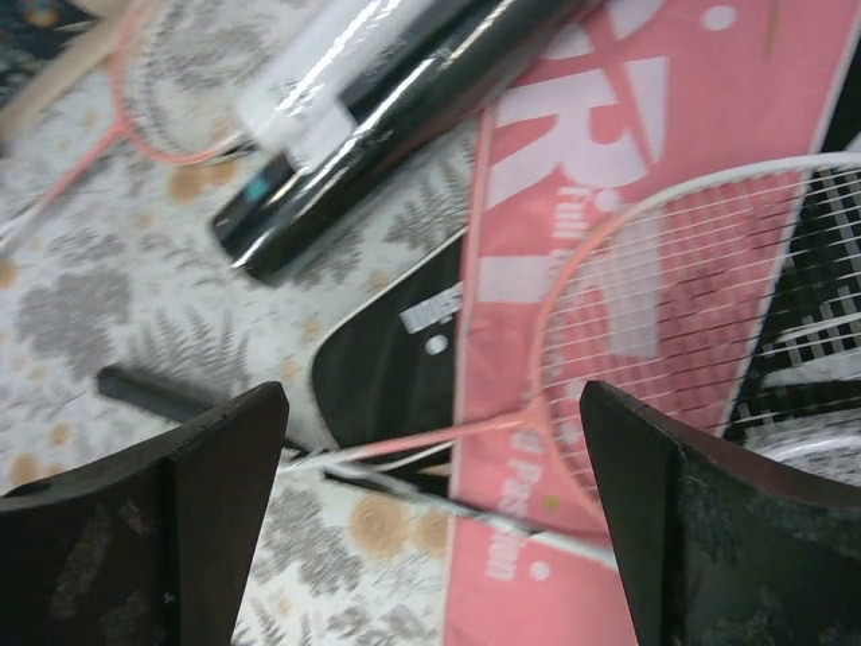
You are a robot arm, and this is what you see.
how far left-right is the dark handle near [162, 389] relative to the hand
[A] 0.205 m left [B] 0.205 m right
[A] 0.205 m left
camera to the pink cover near [579, 121] distance pls
[A] 0.632 m [B] 0.307 m
[B] 0.307 m
Say the depth of the dark handle near [162, 389].
[A] 0.802 m [B] 0.195 m [C] 0.396 m [D] 1.627 m
[C] 0.396 m
Should you shift left or right to be lined up with the pink cover near [579, 121]?
[A] left [B] right
[B] right
